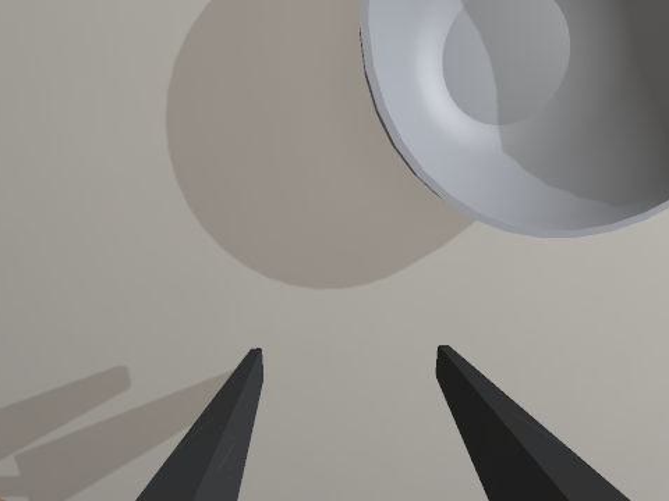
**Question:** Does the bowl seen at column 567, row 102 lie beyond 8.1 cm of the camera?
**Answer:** Yes

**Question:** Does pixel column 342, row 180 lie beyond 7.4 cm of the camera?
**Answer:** Yes

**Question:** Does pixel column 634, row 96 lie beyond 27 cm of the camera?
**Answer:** No

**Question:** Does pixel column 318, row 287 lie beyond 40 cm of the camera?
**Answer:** No

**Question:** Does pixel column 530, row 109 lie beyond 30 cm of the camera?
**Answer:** No

